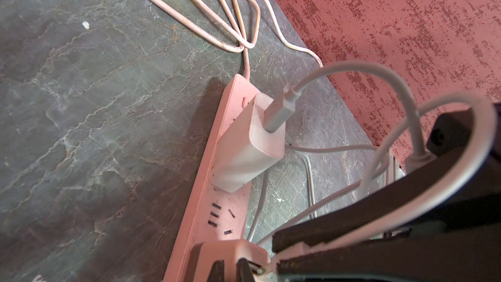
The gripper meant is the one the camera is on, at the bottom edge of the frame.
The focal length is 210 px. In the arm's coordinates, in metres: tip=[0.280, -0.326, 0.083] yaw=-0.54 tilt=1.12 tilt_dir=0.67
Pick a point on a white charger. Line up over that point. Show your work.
White charger: at (249, 150)
Spot straight below the gripper: (198, 273)
Error right in the image: about 0.008 m
Error up in the image: about 0.058 m
Image right, in the arm's axes = (cos(yaw), sin(yaw)) = (cos(-0.54), sin(-0.54)) = (0.858, -0.514)
Image up, in the arm's axes = (-sin(yaw), cos(yaw)) = (0.514, 0.858)
Move = error right * image right + error up * image up = 0.008 * (0.858, -0.514) + 0.058 * (0.514, 0.858) = (0.037, 0.046) m
Target = tip + move = (0.280, -0.326) + (0.037, 0.046) = (0.317, -0.280) m
Distance to move = sqrt(0.037^2 + 0.046^2) = 0.059 m
Lined up already (within 0.02 m)? 0.059 >= 0.02, so no
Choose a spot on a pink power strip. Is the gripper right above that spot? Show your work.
Pink power strip: at (218, 198)
Spot straight below the gripper: (198, 273)
Error right in the image: about 0.021 m
Error up in the image: about 0.049 m
Image right, in the arm's axes = (cos(yaw), sin(yaw)) = (cos(-0.54), sin(-0.54)) = (0.858, -0.514)
Image up, in the arm's axes = (-sin(yaw), cos(yaw)) = (0.514, 0.858)
Move = error right * image right + error up * image up = 0.021 * (0.858, -0.514) + 0.049 * (0.514, 0.858) = (0.043, 0.031) m
Target = tip + move = (0.280, -0.326) + (0.043, 0.031) = (0.323, -0.295) m
Distance to move = sqrt(0.043^2 + 0.031^2) = 0.053 m
Lined up (within 0.02 m)? 0.053 >= 0.02, so no
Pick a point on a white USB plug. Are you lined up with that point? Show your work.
White USB plug: at (292, 253)
Spot straight below the gripper: (198, 273)
Error right in the image: about 0.015 m
Error up in the image: about 0.006 m
Image right, in the arm's axes = (cos(yaw), sin(yaw)) = (cos(-0.54), sin(-0.54)) = (0.858, -0.514)
Image up, in the arm's axes = (-sin(yaw), cos(yaw)) = (0.514, 0.858)
Move = error right * image right + error up * image up = 0.015 * (0.858, -0.514) + 0.006 * (0.514, 0.858) = (0.016, -0.003) m
Target = tip + move = (0.280, -0.326) + (0.016, -0.003) = (0.296, -0.329) m
Distance to move = sqrt(0.016^2 + (-0.003)^2) = 0.016 m
Lined up (within 0.02 m)? 0.016 < 0.02, so yes
